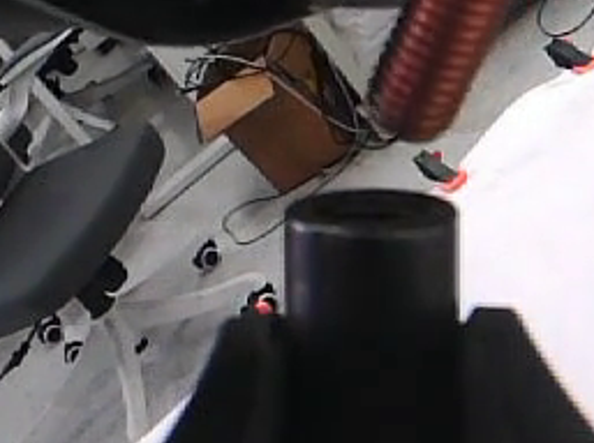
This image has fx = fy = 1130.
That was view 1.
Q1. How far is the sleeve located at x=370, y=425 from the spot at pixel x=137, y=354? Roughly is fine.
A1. Roughly 240 cm.

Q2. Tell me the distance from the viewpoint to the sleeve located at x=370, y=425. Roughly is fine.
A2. Depth: 10 cm.

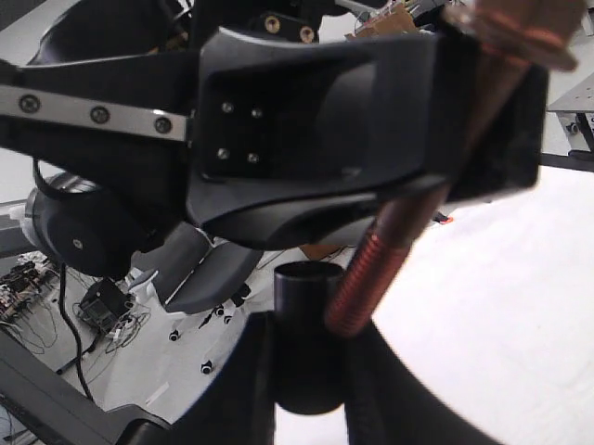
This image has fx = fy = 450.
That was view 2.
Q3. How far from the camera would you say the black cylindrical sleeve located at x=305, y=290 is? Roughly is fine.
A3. About 10 cm from the camera.

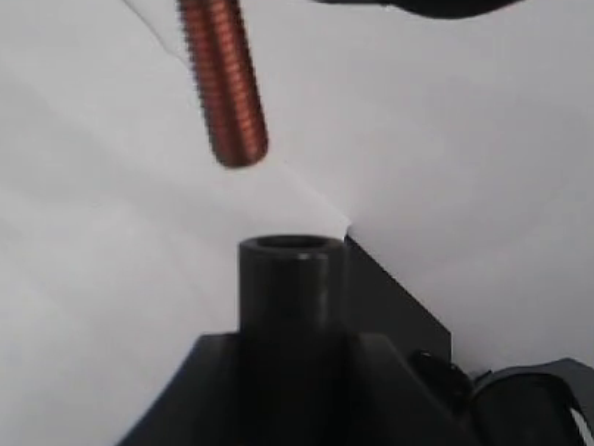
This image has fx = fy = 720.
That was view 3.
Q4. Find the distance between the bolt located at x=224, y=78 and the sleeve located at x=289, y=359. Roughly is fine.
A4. It comes to 4 cm.

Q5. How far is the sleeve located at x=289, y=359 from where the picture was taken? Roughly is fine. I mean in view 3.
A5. Looks like 11 cm.

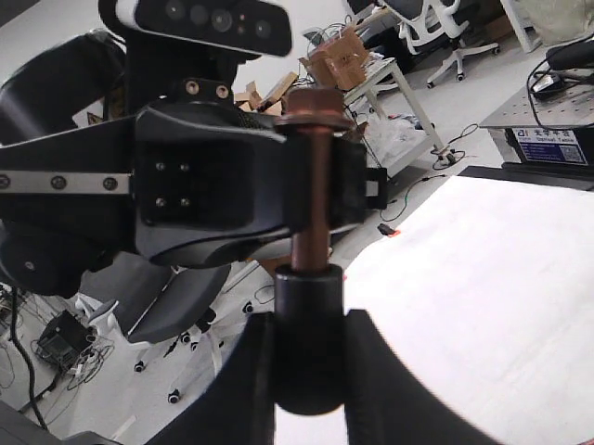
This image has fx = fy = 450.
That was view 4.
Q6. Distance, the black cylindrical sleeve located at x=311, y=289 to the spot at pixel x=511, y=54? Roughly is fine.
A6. 373 cm or so.

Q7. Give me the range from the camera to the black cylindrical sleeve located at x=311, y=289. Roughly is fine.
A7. 10 cm or so.

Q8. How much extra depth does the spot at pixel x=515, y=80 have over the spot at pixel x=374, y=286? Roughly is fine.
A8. Approximately 218 cm.

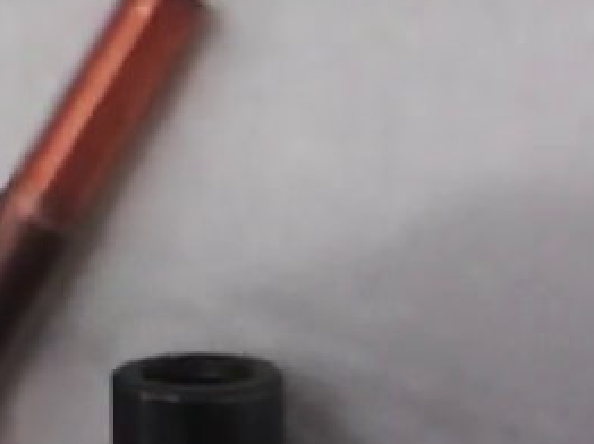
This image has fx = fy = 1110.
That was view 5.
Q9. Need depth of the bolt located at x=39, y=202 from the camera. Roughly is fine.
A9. Roughly 11 cm from the viewpoint.

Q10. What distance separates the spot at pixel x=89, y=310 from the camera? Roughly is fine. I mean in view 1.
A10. 242 cm from the camera.

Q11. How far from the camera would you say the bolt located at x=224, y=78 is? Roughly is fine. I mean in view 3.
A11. The bolt located at x=224, y=78 sits about 11 cm away.

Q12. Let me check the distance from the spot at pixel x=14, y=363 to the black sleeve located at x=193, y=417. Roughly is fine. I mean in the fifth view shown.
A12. About 4 cm, straight-line.

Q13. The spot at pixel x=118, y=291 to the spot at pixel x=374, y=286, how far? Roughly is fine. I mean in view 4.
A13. approx 190 cm

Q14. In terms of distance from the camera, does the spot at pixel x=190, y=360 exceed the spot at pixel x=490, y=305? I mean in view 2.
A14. Yes

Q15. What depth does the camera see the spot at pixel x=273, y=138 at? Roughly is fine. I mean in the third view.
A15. Roughly 72 cm from the viewpoint.

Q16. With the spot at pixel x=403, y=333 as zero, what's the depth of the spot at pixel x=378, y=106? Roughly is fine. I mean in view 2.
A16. I'd say -52 cm.

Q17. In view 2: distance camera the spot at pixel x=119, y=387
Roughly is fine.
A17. Maybe 280 cm.

